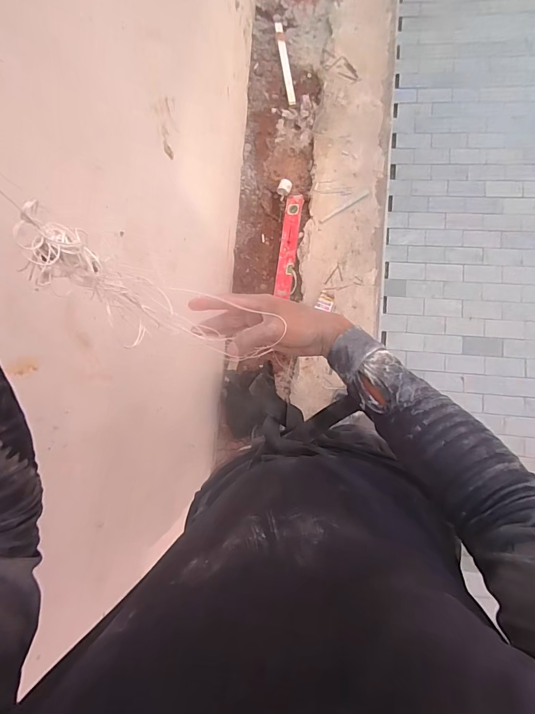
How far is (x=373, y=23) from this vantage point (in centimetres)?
147.7

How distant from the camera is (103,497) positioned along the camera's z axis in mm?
675

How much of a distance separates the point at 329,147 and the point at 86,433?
1.338m

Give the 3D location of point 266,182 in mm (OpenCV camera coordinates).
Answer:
(-5, -671, 1488)

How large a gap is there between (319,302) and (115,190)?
854 millimetres

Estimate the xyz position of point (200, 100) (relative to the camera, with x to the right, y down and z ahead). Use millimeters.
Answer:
(-168, -645, 972)

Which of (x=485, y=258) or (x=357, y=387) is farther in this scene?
(x=485, y=258)

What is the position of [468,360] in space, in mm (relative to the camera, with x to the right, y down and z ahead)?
(1054, 19, 2018)

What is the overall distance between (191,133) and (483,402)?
1.860 metres

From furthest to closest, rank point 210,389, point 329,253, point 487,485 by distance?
point 329,253 → point 210,389 → point 487,485

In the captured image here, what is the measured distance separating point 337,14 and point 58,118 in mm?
1569

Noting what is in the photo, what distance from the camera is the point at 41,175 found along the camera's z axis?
44.9 cm

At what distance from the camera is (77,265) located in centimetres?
23.9

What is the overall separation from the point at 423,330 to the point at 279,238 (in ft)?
3.463

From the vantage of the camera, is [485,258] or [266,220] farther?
[485,258]

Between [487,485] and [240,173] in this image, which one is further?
[240,173]

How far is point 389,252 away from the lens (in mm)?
2197

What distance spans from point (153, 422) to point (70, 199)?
1.597 ft

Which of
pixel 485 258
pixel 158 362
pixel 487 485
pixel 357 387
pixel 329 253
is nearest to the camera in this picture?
pixel 487 485

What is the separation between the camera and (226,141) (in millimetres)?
1258

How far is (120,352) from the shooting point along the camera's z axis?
2.181 ft

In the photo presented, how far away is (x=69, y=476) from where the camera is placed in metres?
0.560

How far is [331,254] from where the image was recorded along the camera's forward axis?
1.388m
